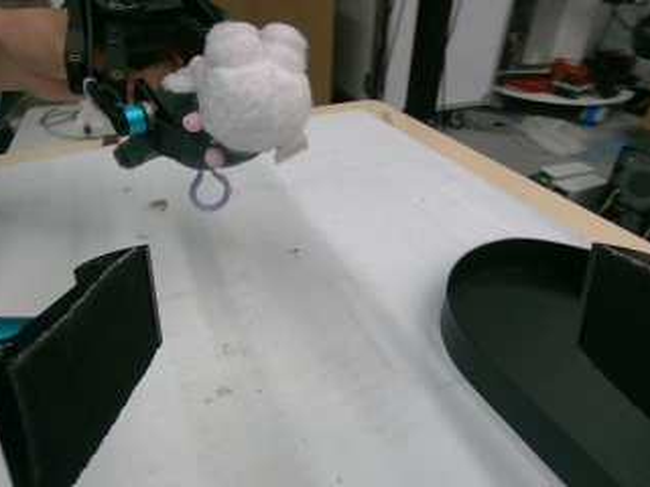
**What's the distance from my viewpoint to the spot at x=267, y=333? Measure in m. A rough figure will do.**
0.30 m.

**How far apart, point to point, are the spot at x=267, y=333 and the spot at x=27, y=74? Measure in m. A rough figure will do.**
0.23 m.

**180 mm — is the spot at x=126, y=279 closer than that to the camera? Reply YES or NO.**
YES.

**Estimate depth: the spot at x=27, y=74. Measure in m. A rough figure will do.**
0.28 m.

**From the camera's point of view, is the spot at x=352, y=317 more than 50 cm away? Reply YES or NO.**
NO.

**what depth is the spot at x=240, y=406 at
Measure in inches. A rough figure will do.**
10 in.

